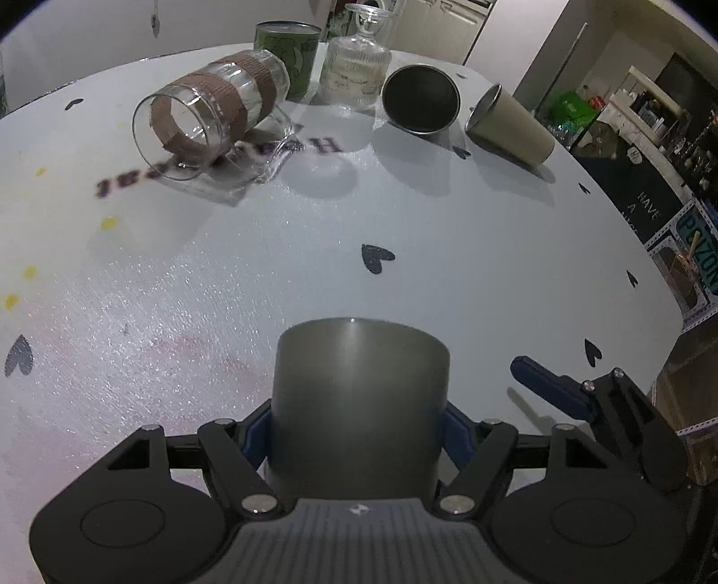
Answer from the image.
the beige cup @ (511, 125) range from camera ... 309 mm
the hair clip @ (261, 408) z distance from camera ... not in view
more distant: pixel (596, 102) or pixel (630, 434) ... pixel (596, 102)
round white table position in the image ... (315, 251)
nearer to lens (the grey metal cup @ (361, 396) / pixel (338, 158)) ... the grey metal cup @ (361, 396)
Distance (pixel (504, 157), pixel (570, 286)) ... 197 mm
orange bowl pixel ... orange bowl not visible
